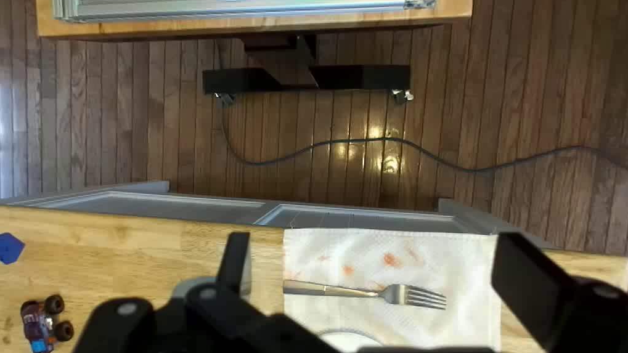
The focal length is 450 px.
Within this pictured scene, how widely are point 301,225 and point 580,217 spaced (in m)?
1.182

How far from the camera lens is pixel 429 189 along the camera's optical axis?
58.85 inches

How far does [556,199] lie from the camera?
4.808 ft

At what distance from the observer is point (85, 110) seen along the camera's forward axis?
156.2 cm

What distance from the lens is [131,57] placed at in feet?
5.021

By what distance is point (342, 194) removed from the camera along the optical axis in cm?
151.0

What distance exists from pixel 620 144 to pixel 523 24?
0.469 m

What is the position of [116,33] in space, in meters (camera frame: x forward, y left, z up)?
(0.654, 0.288, 0.208)

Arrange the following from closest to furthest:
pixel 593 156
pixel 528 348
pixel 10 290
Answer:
1. pixel 528 348
2. pixel 10 290
3. pixel 593 156

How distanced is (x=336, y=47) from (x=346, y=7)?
0.907 metres

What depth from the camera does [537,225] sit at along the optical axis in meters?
1.477

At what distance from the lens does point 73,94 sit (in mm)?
1566

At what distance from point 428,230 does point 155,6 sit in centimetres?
49.0

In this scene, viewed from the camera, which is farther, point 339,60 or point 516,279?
point 339,60

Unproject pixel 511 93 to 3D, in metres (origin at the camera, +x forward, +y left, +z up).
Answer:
(1.454, -0.611, 0.257)

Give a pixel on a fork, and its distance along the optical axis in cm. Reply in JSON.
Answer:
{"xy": [396, 294], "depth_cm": 59.6}

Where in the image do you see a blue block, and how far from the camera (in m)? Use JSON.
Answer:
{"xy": [7, 248], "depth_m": 0.611}

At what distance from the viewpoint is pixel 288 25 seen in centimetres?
62.7

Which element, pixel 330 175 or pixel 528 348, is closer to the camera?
pixel 528 348
